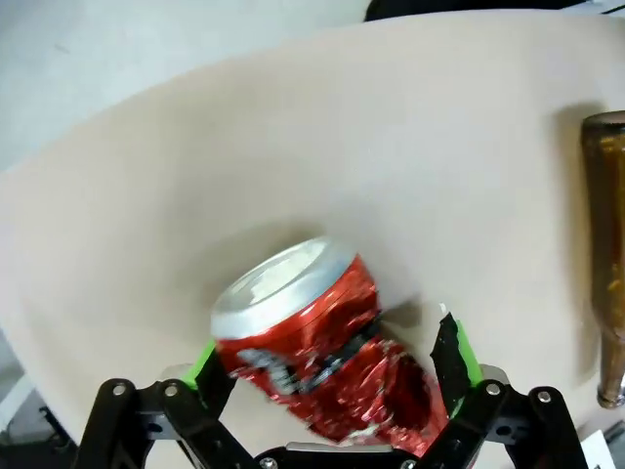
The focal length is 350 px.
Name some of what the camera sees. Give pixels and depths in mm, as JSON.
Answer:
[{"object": "red can", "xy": [322, 352], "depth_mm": 110}]

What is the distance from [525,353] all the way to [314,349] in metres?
0.139

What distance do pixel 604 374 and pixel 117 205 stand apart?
28.4 centimetres

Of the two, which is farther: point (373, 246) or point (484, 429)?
point (373, 246)

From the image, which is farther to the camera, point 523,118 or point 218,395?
point 523,118

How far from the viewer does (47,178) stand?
119 mm

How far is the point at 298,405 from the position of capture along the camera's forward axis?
116mm

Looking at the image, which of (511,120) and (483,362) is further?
(483,362)

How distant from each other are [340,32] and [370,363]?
0.397 feet

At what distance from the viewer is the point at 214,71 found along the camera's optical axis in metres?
0.118

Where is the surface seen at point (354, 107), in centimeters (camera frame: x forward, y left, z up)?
(12.6, -1.6, 4.9)

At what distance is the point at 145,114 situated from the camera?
118mm

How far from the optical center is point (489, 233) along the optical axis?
0.146 meters

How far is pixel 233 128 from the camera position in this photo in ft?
0.406

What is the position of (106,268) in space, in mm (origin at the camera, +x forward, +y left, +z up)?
(131, 86, -12)

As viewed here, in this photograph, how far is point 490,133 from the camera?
0.134 meters

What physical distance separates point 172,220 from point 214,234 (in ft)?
0.058

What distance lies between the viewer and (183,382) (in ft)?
0.317
